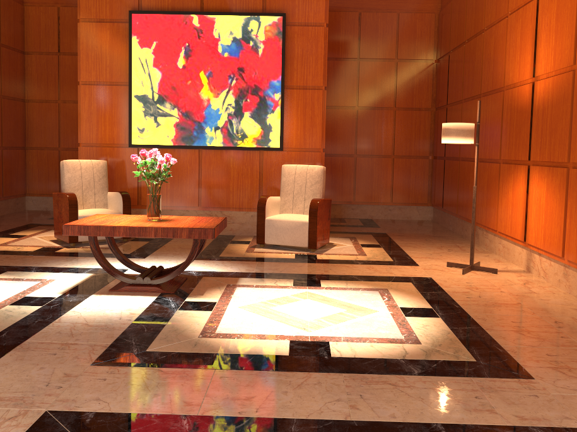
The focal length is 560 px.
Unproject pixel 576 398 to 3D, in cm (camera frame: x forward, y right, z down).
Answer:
(268, 136, 86)

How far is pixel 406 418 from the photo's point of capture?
2445 millimetres

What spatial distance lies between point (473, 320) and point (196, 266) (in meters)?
2.65

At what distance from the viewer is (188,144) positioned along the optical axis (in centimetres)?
718

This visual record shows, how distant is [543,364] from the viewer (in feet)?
10.2

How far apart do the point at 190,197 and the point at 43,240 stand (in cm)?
184

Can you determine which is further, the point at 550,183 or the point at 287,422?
the point at 550,183

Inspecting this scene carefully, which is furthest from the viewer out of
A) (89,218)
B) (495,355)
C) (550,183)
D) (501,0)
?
(501,0)

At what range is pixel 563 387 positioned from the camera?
2803 mm

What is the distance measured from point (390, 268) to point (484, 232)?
6.37 ft

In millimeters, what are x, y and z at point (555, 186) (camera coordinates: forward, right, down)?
(4844, 2316, -255)

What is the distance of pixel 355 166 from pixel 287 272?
14.9 ft

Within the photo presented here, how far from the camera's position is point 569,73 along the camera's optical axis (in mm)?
4587

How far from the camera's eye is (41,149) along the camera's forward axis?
9.51 metres

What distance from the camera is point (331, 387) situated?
2.74 m

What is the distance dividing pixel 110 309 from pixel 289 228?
276cm

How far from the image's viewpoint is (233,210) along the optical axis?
7350 millimetres

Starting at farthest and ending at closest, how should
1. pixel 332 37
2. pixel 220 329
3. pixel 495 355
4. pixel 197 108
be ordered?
pixel 332 37
pixel 197 108
pixel 220 329
pixel 495 355

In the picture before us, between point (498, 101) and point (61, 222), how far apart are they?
516cm

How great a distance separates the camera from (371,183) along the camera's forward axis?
943cm

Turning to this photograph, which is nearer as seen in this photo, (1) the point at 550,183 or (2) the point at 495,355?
(2) the point at 495,355

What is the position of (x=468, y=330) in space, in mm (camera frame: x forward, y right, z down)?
(3650, 1162, 743)
